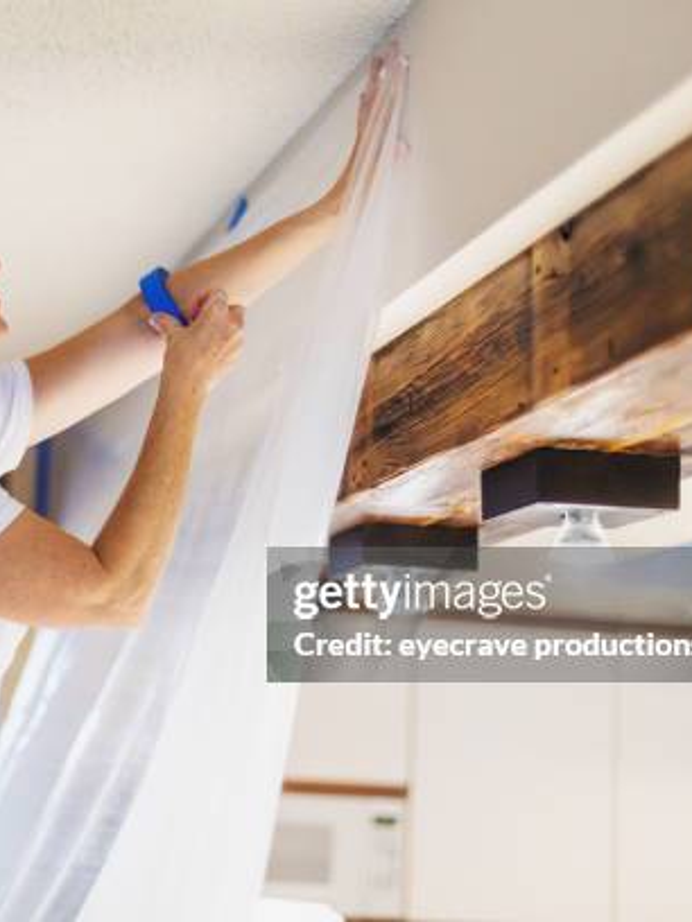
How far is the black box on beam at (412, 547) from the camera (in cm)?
224.7
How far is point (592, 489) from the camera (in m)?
1.65
